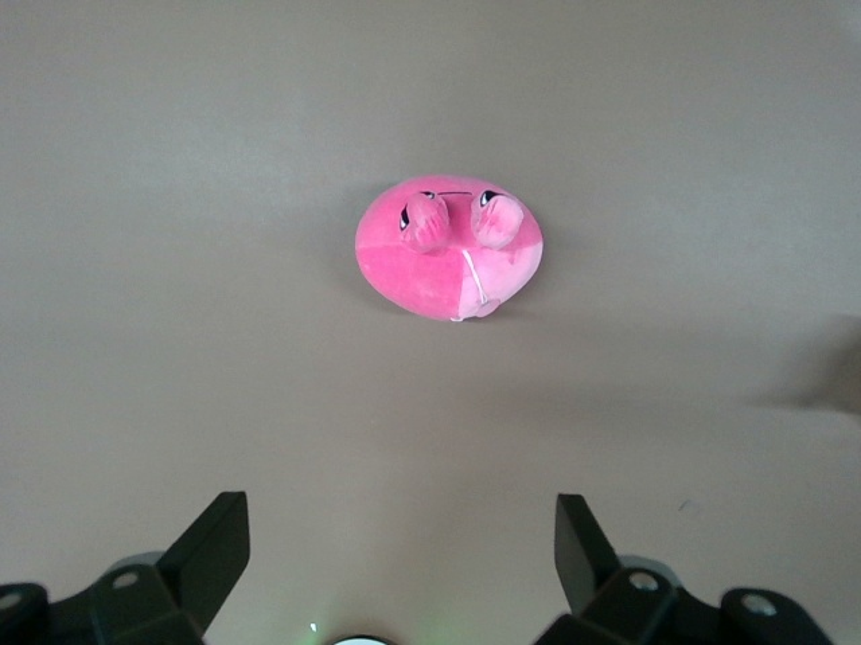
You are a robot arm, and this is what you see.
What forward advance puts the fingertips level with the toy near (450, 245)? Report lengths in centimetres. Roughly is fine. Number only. 32
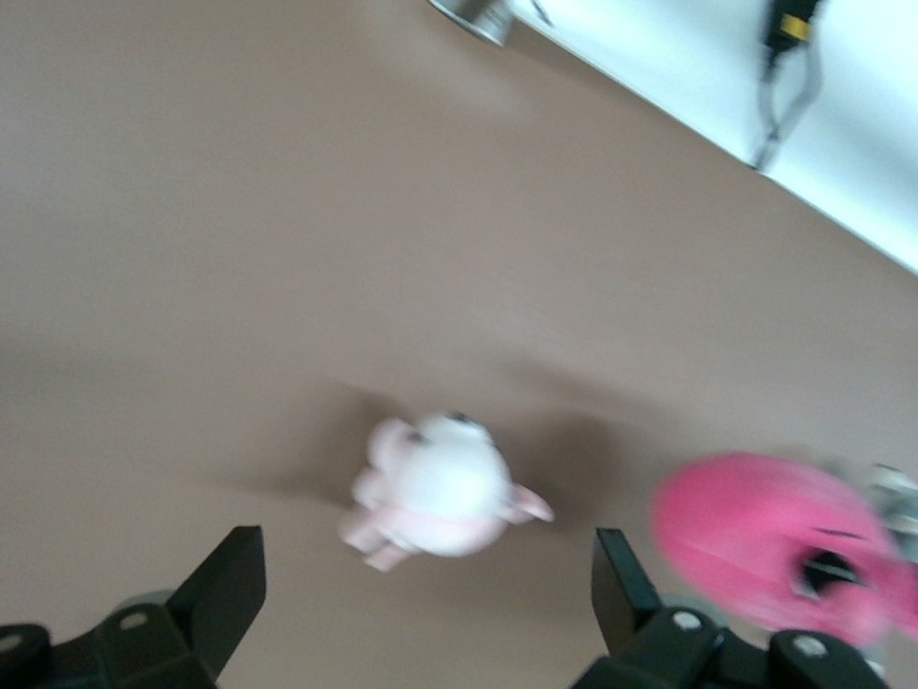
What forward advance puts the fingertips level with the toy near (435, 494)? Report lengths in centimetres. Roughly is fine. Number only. 25
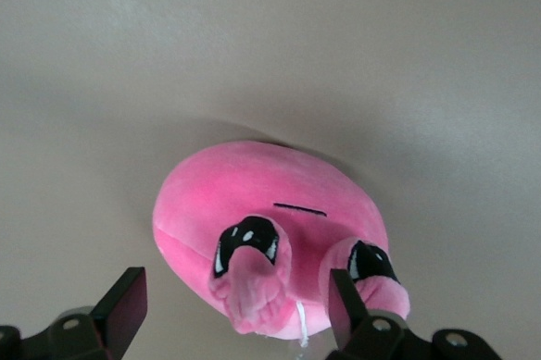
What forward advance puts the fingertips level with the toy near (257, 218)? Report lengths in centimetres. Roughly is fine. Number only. 4
